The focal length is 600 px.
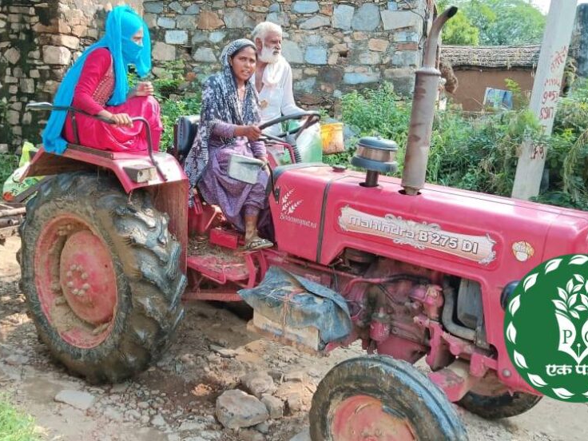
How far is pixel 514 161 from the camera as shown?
5445 mm

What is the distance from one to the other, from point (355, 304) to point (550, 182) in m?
3.13

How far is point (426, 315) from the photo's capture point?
2.78 m

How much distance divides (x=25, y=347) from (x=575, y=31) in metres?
15.0

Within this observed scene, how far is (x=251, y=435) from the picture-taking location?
301cm

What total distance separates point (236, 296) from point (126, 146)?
3.73 ft

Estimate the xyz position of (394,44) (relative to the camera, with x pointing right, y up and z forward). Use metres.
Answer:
(1.25, 2.21, 7.61)

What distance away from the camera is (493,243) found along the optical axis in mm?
2523

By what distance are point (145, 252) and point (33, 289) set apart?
3.16 ft

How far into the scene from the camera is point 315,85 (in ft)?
26.1

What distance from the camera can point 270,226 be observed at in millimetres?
3523

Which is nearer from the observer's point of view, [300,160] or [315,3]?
[300,160]

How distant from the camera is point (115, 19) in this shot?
3514 millimetres

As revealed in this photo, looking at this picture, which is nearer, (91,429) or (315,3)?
(91,429)

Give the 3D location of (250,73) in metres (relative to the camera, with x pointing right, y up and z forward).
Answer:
(-0.27, 0.90, 3.69)

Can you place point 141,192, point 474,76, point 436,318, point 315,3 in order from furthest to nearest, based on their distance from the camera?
1. point 474,76
2. point 315,3
3. point 141,192
4. point 436,318

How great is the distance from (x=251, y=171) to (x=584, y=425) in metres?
2.42

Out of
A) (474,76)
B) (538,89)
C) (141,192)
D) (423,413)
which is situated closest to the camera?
(423,413)

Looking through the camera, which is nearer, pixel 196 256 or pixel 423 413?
pixel 423 413

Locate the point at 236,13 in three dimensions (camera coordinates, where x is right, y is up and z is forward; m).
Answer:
(-0.77, 2.75, 8.03)

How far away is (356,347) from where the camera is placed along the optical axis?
4142 mm

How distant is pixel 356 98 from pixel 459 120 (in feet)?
4.29

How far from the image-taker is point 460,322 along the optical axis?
9.01ft
